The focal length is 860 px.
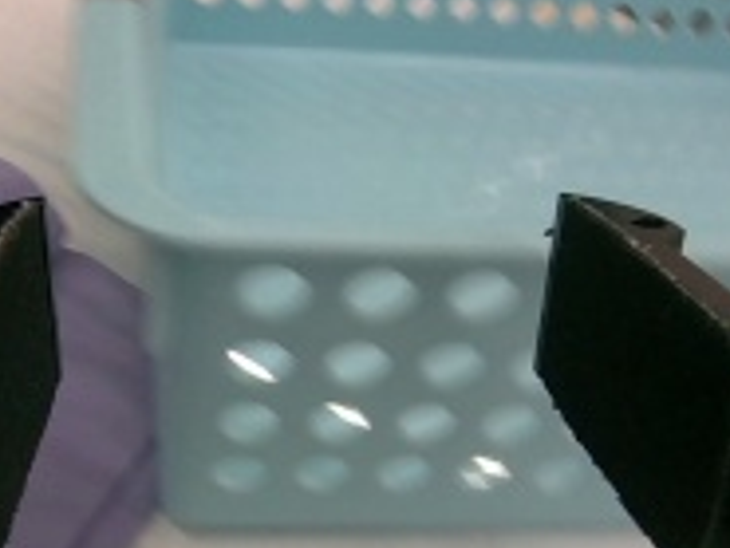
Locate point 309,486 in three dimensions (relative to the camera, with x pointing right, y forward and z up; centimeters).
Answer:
(-1.1, 16.2, -4.1)

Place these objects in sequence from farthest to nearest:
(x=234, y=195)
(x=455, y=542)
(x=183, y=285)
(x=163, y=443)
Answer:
(x=234, y=195) > (x=455, y=542) > (x=163, y=443) > (x=183, y=285)

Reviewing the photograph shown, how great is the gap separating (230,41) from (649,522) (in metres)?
0.255

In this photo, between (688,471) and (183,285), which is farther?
(183,285)

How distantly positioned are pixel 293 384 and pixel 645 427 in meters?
0.063

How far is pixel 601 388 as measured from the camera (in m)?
0.102

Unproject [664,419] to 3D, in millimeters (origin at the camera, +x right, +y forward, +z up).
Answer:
(30, 92, -15)

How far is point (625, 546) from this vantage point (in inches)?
7.36

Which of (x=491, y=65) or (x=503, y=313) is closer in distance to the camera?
(x=503, y=313)

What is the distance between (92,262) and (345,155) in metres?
0.094

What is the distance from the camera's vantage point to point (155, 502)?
0.167 m

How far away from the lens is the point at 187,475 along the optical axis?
0.154 metres

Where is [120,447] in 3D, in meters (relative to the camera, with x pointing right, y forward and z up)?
(-0.051, 0.173, -0.036)

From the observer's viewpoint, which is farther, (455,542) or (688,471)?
(455,542)

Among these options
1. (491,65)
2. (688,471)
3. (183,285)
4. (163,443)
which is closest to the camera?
(688,471)

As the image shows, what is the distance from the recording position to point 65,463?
6.61 inches

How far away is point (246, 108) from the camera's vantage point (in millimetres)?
282

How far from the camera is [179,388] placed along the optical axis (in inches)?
5.50

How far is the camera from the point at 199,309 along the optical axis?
0.129 metres

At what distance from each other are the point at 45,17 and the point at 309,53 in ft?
0.324

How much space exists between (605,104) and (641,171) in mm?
39

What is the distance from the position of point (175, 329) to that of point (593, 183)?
187 millimetres

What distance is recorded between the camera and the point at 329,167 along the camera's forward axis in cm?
26.5
